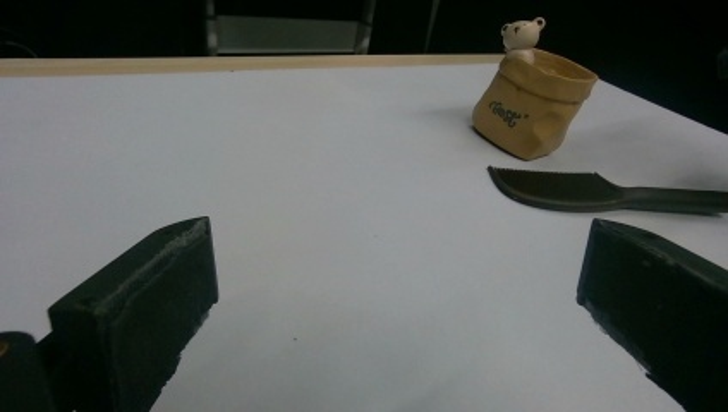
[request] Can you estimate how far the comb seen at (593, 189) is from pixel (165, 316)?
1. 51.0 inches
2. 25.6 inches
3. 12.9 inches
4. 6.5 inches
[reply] 3. 12.9 inches
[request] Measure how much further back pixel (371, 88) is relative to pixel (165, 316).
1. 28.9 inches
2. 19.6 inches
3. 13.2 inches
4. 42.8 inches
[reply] 3. 13.2 inches
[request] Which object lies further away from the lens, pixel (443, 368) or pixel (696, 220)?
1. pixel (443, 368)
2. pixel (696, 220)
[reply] 2. pixel (696, 220)
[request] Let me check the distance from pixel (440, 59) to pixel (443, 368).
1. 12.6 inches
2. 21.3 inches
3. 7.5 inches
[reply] 2. 21.3 inches
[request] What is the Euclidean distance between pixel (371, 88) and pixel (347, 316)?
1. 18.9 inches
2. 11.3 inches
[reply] 2. 11.3 inches
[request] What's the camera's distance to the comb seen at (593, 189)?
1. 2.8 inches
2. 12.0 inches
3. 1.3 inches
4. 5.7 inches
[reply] 2. 12.0 inches
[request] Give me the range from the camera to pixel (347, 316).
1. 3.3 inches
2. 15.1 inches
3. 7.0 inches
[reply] 3. 7.0 inches
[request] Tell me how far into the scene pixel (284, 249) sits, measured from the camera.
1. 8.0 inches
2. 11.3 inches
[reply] 1. 8.0 inches
